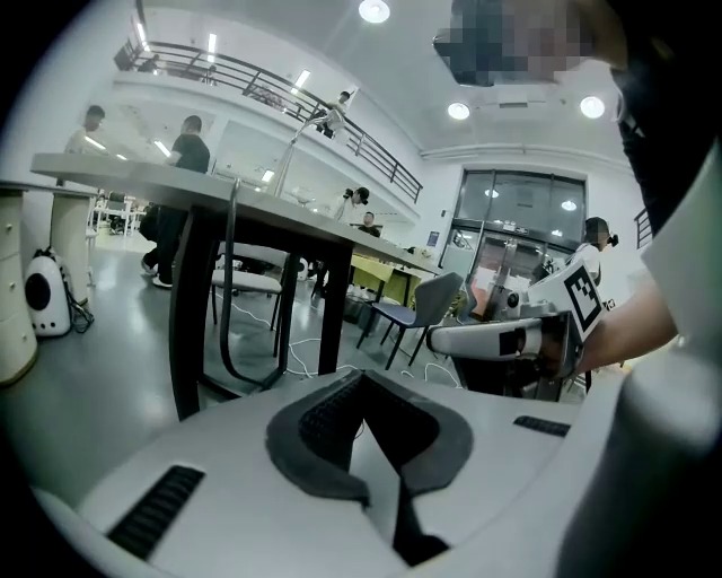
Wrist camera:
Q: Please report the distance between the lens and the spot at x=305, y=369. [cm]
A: 92.7 centimetres.
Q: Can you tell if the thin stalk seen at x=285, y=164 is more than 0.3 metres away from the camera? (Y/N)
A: Y.
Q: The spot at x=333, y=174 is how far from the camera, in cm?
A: 323.6 centimetres.
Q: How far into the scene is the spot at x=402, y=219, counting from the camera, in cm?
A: 504.5 centimetres.
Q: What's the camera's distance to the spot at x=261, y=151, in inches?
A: 105.0 inches.
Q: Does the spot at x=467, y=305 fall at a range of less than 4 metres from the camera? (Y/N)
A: Y.
